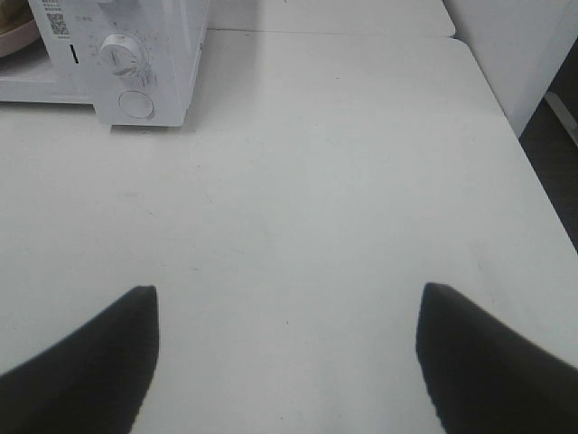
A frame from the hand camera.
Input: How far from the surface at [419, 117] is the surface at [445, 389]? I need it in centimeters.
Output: My estimate is 49.7 cm.
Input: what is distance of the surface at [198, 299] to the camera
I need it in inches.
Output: Approximately 15.3 in.
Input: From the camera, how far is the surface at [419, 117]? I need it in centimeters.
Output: It's 56.3 cm away.
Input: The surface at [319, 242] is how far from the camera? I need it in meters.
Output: Depth: 0.431 m.
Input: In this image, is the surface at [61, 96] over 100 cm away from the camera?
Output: nope
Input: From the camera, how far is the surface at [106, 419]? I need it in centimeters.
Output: I'd say 8.8 cm.
